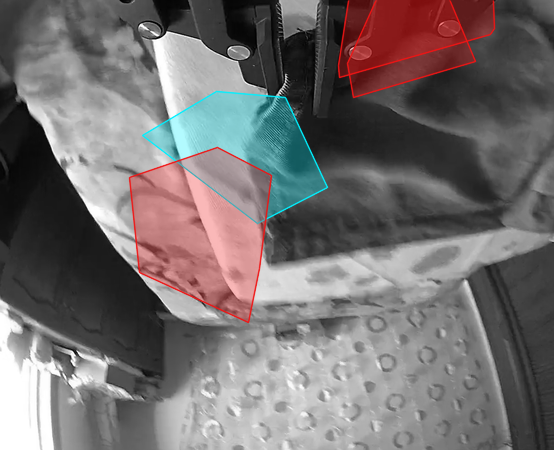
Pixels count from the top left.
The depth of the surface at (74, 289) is 102.4 centimeters.
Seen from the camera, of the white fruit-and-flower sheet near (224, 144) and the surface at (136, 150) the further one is the surface at (136, 150).
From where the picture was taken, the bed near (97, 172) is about 53.2 centimeters away.
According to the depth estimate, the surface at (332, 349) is 190.4 centimeters from the camera.
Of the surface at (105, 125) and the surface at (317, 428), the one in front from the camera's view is the surface at (105, 125).
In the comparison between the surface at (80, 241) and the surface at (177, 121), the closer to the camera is the surface at (177, 121).
